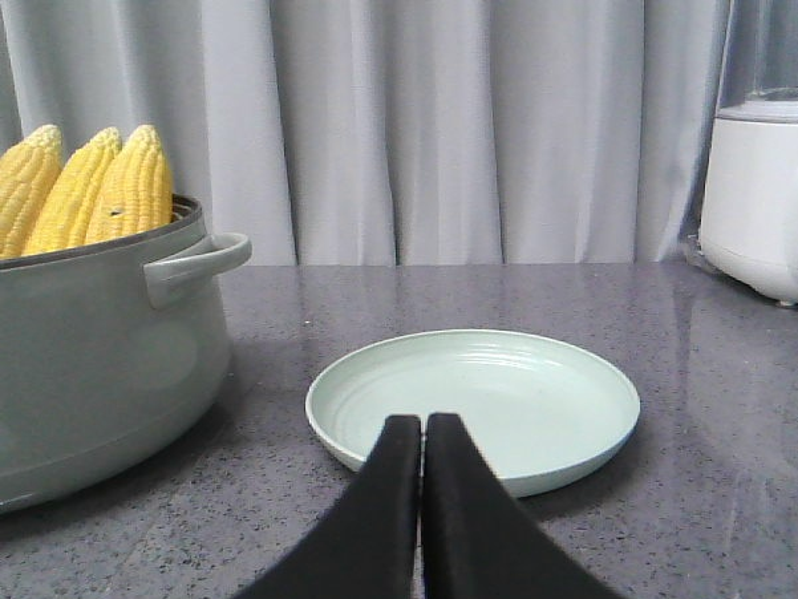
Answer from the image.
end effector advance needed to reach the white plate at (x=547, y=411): 256 millimetres
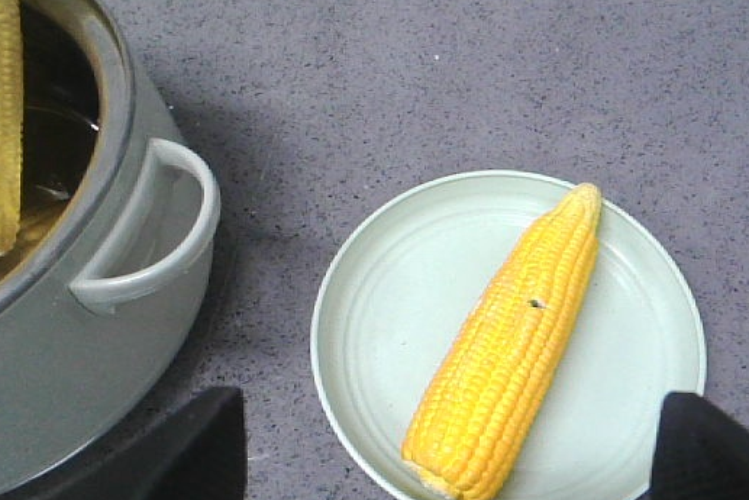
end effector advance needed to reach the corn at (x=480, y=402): 172 millimetres
